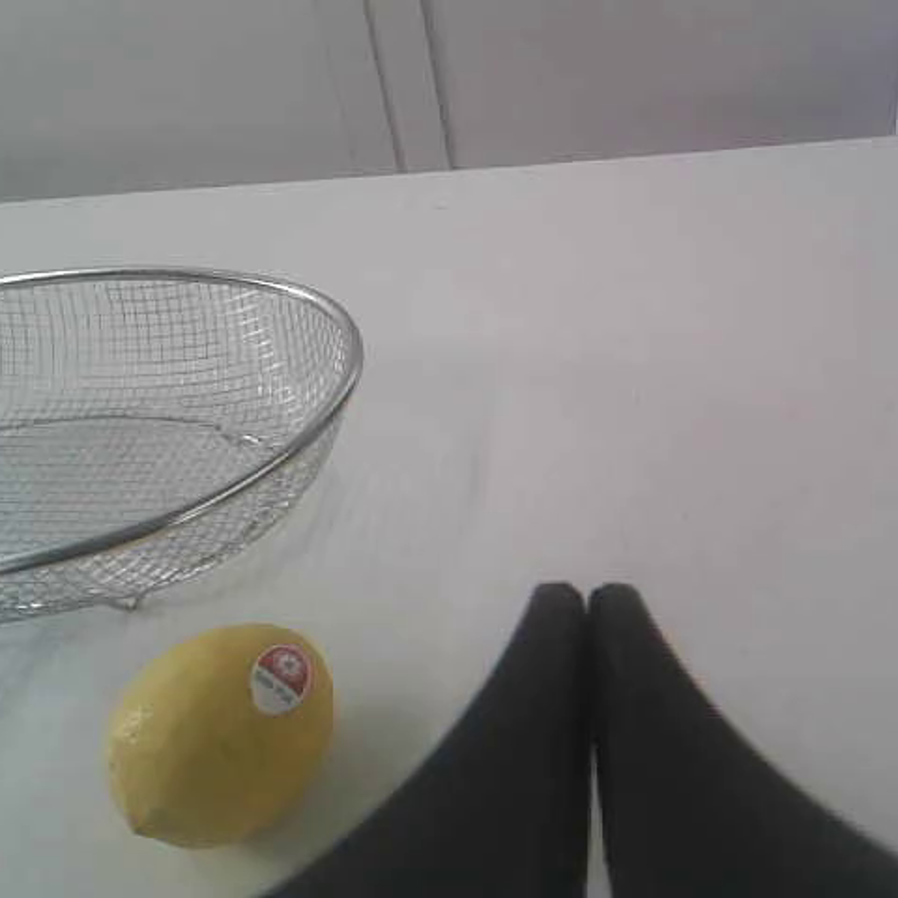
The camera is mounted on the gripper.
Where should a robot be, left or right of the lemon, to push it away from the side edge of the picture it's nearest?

left

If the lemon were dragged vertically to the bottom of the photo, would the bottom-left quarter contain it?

yes

